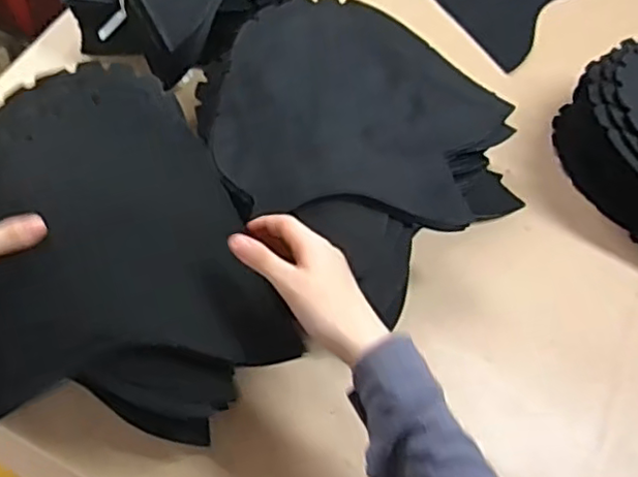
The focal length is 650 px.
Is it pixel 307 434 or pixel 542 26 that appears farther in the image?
pixel 542 26

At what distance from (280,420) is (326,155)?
24.0cm

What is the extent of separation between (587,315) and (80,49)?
2.051 ft

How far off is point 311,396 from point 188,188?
227 mm

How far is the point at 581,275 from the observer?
69.3 cm

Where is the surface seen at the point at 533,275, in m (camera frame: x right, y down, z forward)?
(0.211, 0.040, 0.678)

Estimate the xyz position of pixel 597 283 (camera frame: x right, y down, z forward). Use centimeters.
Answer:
(27.8, 4.9, 69.2)

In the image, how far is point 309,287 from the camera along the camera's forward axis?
0.467m

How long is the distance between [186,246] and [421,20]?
51.0 centimetres

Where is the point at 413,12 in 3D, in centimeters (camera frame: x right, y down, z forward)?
(11.4, -28.3, 85.9)

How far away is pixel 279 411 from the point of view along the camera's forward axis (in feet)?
1.901

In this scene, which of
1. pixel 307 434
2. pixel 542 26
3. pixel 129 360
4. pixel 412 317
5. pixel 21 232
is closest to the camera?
pixel 21 232

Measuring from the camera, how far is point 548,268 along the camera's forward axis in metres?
0.684

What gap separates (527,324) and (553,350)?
33 mm

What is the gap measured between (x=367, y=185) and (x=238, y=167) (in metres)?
0.113

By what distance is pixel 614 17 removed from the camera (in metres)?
0.896

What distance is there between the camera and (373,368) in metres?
0.437

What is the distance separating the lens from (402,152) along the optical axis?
1.921ft

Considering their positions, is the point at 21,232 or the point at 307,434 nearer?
the point at 21,232

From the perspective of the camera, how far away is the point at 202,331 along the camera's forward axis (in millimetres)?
496

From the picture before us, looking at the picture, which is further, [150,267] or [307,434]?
[307,434]

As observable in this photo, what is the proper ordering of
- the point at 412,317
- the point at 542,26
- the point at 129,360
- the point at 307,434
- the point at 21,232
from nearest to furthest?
the point at 21,232 < the point at 129,360 < the point at 307,434 < the point at 412,317 < the point at 542,26

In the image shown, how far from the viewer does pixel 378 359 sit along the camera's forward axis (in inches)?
17.25
